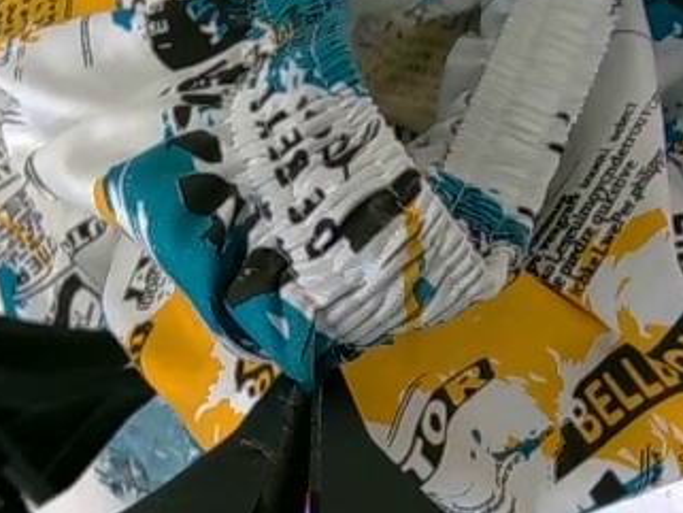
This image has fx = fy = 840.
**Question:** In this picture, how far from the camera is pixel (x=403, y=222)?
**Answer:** 13.4 cm

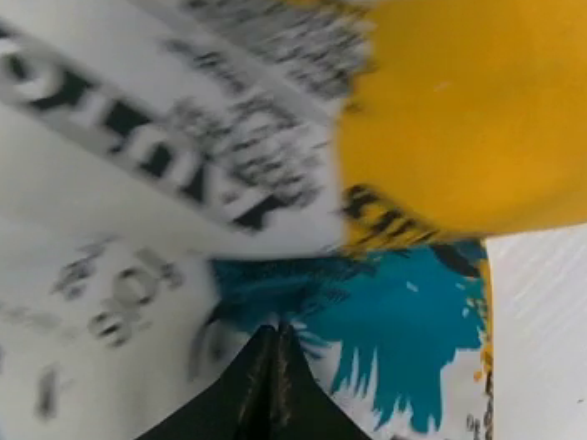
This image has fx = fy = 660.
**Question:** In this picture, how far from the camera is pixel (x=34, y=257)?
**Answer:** 15.4 cm

